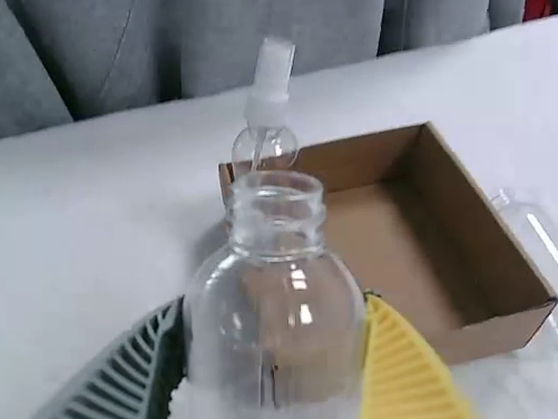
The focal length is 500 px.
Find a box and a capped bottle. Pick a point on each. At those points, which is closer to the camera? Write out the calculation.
Box: pixel (417, 235), depth ≈ 36.1 cm
Capped bottle: pixel (266, 111), depth ≈ 27.8 cm
Compare the depths: 27.8 < 36.1
Closer to the camera: capped bottle
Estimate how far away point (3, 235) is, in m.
0.41
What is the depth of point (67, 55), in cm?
46.3
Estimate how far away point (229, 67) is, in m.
0.49
